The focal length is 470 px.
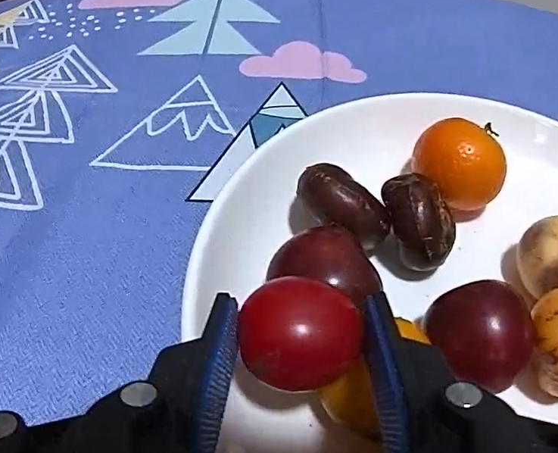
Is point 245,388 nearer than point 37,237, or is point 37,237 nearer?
point 245,388

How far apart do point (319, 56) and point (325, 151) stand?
5.30 inches

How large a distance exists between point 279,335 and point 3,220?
0.173 metres

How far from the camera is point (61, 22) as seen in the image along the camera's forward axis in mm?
344

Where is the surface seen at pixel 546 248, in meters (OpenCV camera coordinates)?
(0.107, 0.011, 0.166)

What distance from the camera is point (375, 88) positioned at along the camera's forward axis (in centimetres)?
29.8

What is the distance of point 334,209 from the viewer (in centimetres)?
16.9

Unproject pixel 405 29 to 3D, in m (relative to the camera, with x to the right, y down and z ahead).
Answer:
(0.104, -0.161, 0.351)

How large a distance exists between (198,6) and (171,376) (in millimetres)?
345

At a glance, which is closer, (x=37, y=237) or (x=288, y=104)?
(x=37, y=237)

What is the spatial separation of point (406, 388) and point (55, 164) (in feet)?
0.728

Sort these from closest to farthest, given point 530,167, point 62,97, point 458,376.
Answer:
point 458,376, point 530,167, point 62,97

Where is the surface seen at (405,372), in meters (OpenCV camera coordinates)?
(0.025, 0.029, 0.088)

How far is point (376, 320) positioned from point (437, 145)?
0.369 feet

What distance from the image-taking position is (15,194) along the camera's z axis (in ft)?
0.720

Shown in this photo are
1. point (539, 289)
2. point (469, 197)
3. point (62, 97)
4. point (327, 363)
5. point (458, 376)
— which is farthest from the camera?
point (62, 97)

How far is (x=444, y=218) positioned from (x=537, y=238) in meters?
0.042

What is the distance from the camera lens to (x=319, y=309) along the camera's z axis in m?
0.114

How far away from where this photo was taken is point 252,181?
0.184m

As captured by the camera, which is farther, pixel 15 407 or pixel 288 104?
pixel 288 104

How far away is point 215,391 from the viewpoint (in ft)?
0.301

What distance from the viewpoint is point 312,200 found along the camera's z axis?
172mm

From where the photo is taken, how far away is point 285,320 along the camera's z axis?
0.366ft
